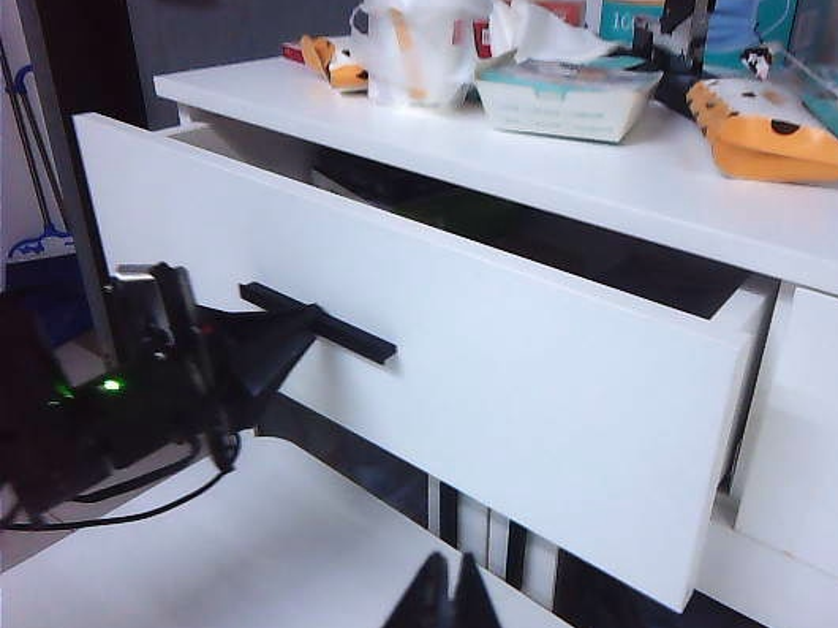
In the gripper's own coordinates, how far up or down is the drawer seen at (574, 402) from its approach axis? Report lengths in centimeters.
20.2 cm down.
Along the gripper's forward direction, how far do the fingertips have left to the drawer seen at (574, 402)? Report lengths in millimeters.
Roughly 266 mm.
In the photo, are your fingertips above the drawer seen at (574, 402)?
No.
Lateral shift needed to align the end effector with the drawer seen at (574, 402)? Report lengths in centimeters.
3.9 cm to the right.
